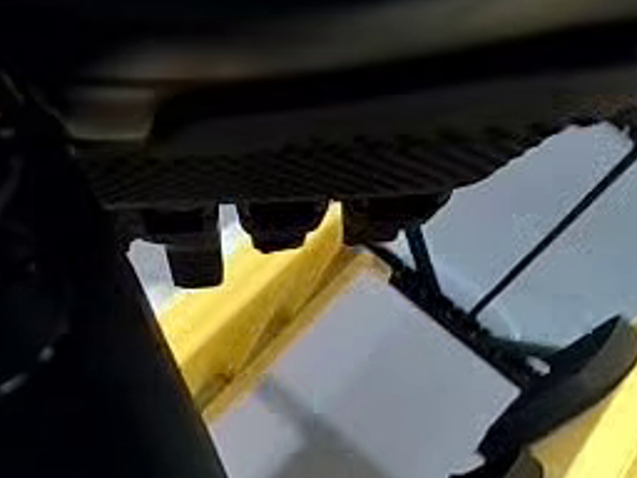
- How much further from the camera does point (x=205, y=379) appear to be than point (x=187, y=419), in cm?
= 63.6
- How far are point (x=444, y=13) and point (x=247, y=140) from each other, in cm?
= 1.9
- how far is it point (x=220, y=138) to point (x=36, y=277)
Give it in cm.
= 2.0
- Along the viewing direction, how far away is point (x=220, y=138), in cm?
= 6.9
- please estimate depth for point (x=110, y=153)
Give it in cm.
= 7.1
- What's the z-distance of point (x=247, y=140) from the camera, in cm?
= 6.9
- Point (x=36, y=277) is how far from the camera, in cm?
= 6.0
- Camera distance of point (x=444, y=13), in cm?
= 5.9
